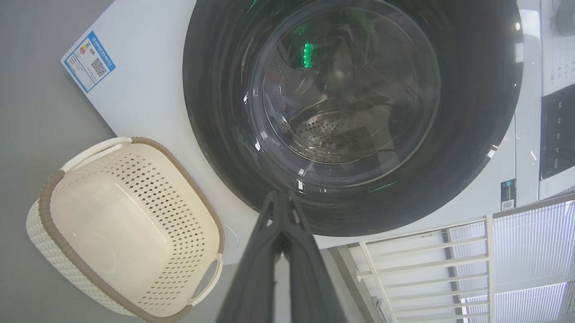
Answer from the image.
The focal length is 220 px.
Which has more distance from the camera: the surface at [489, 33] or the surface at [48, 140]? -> The surface at [48, 140]
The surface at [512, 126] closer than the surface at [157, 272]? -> Yes
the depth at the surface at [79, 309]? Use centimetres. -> 33.6 cm
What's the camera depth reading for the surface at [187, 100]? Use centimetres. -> 36.3 cm
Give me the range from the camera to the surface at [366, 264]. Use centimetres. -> 170.5 cm
